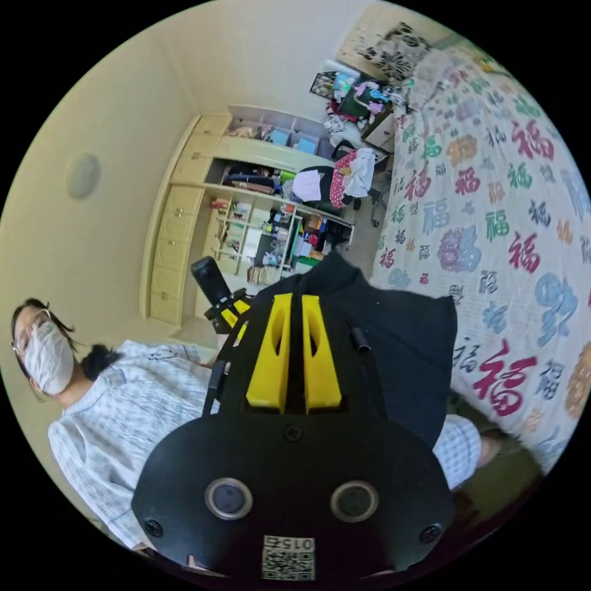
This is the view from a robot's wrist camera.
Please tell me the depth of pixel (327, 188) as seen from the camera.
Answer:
Approximately 4.6 ft.
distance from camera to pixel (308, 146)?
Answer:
Approximately 5.9 ft.
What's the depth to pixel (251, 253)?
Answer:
Approximately 7.8 ft.
